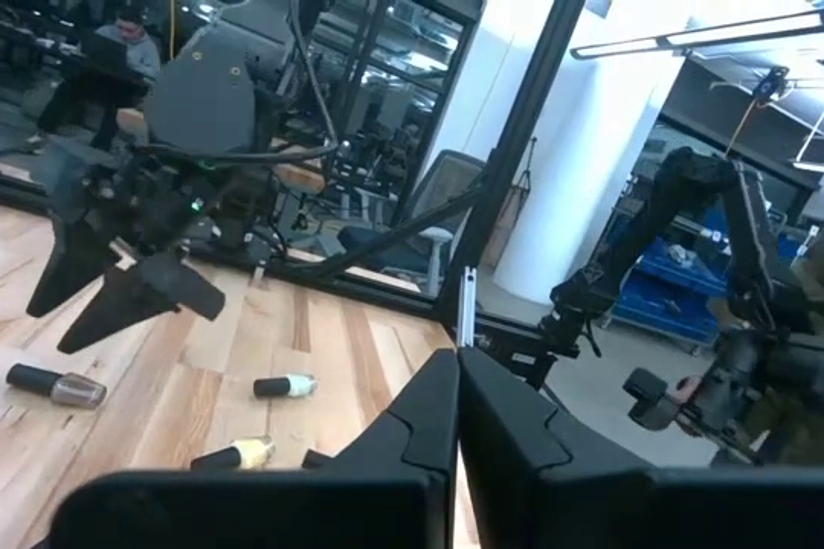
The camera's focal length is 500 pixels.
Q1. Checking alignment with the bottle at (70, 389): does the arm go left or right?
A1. left

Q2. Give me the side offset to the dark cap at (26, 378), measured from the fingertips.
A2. 29.5 cm left

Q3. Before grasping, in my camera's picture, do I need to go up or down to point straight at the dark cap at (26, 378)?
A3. down

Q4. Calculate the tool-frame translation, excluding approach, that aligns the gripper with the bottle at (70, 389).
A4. 26.5 cm left, 14.4 cm down

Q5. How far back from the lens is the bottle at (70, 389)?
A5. about 36.1 cm

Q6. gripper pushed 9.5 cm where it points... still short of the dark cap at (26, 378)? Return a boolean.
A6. true

